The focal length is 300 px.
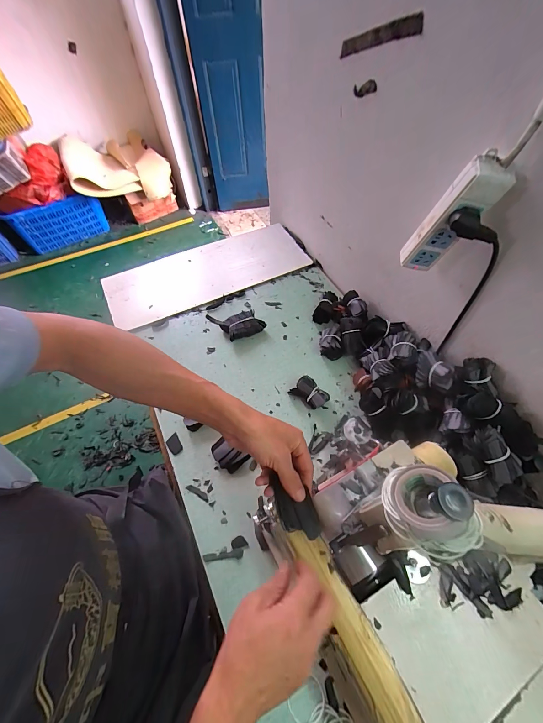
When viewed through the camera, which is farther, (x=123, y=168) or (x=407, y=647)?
(x=123, y=168)

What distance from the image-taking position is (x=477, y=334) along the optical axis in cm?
51.2

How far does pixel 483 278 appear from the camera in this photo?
457mm

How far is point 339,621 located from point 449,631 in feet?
0.379

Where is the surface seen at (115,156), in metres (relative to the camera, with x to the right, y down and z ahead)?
(-0.896, -1.180, 1.738)

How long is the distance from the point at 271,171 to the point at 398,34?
592 millimetres

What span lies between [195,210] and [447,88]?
6.065 feet

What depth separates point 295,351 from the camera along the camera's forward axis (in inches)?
27.52

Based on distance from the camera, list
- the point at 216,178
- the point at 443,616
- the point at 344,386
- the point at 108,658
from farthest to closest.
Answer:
the point at 216,178 > the point at 344,386 > the point at 443,616 > the point at 108,658

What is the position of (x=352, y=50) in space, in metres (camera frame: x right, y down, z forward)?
(0.143, -0.552, 0.536)

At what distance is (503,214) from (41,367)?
597 mm

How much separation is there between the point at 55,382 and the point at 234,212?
149.7 cm

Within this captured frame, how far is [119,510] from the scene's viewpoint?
0.423 m

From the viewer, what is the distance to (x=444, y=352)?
0.582m

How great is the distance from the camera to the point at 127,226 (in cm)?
197.9

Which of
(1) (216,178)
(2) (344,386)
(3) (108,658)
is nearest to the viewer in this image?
(3) (108,658)

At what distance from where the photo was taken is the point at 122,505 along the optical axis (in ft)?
1.422

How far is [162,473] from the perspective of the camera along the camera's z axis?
1.836ft

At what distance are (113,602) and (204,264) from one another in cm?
73.9

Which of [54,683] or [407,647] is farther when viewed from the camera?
[407,647]

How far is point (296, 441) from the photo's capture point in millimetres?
372

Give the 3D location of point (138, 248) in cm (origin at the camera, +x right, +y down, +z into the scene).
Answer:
(-83.4, -71.1, 189.0)

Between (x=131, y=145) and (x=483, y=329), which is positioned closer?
(x=483, y=329)
